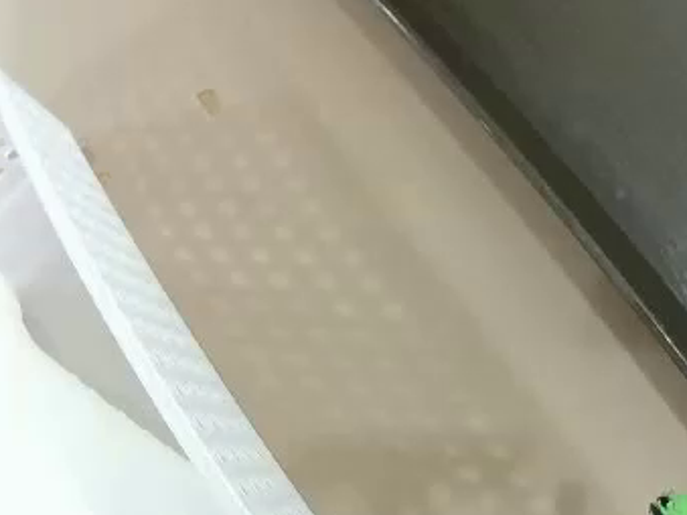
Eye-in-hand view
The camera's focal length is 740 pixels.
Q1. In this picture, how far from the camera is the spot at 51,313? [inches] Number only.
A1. 11.5

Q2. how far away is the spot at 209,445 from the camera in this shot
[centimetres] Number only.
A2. 19.8

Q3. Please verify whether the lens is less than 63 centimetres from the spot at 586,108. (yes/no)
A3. Yes

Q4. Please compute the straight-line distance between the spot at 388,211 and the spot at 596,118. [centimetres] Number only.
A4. 8.3

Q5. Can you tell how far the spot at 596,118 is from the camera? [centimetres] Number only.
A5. 25.0

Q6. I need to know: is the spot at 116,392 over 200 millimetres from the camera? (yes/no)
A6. Yes

